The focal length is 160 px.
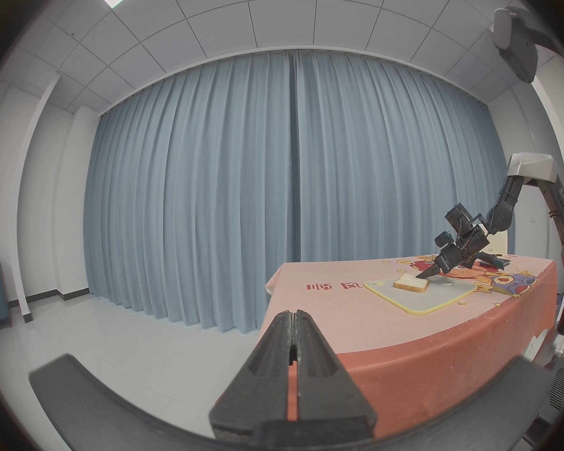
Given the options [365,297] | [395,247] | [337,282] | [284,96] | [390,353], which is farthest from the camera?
[284,96]

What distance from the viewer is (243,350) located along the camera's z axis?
3.340 feet

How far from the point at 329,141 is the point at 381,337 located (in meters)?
1.35

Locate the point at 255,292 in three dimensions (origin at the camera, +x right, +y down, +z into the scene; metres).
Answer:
(-0.214, 0.534, 1.236)

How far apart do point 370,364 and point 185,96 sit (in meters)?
2.29

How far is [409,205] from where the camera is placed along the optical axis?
113.4 cm

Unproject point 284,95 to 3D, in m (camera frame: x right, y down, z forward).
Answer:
(0.014, -1.177, 1.243)

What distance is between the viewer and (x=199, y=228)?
128.2cm

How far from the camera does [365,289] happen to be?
34.5cm

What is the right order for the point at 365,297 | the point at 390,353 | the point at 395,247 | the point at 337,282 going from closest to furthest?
the point at 390,353 < the point at 365,297 < the point at 337,282 < the point at 395,247

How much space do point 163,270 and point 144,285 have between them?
1.245 ft

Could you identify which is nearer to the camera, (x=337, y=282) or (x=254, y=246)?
(x=337, y=282)

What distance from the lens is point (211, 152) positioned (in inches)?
51.01

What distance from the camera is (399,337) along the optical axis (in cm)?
15.7

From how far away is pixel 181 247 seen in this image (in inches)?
50.58

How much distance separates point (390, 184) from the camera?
1152 millimetres

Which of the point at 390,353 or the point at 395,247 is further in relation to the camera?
the point at 395,247

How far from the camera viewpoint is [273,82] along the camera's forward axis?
1266mm

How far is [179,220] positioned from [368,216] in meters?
1.58

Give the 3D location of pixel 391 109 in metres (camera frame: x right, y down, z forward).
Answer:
(1.029, -1.121, 1.160)

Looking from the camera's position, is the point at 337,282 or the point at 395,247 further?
the point at 395,247

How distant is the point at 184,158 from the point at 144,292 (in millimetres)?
1416

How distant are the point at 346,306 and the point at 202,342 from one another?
4.465 ft
